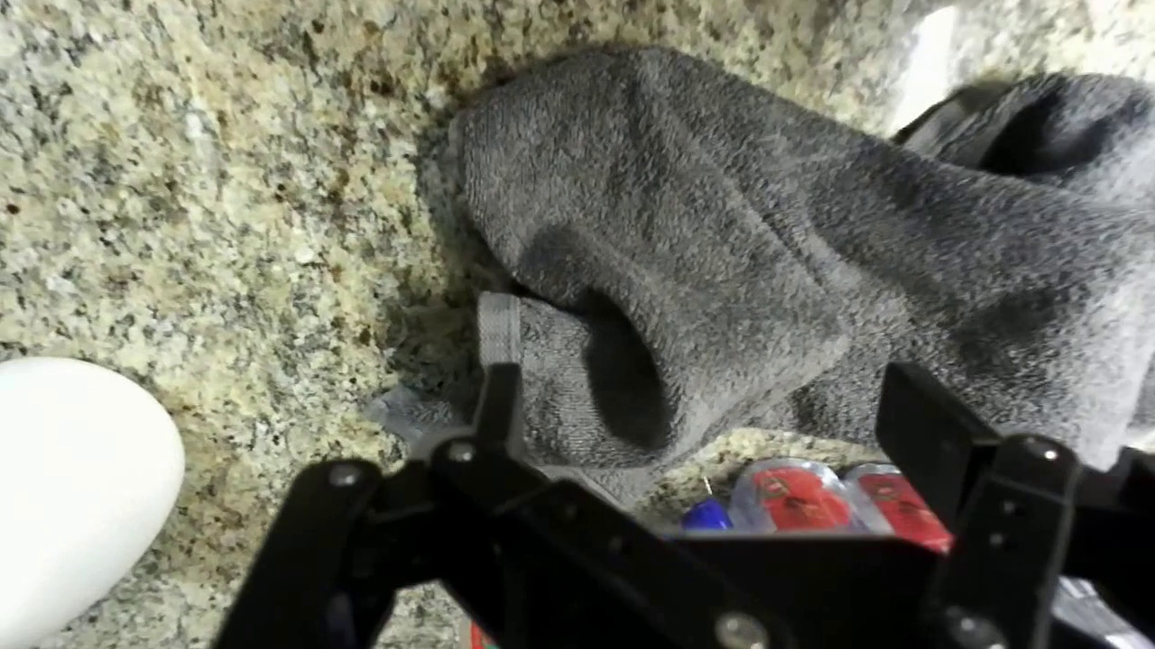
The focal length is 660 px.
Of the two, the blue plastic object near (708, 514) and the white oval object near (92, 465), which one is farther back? The blue plastic object.
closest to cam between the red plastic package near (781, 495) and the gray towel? The gray towel.
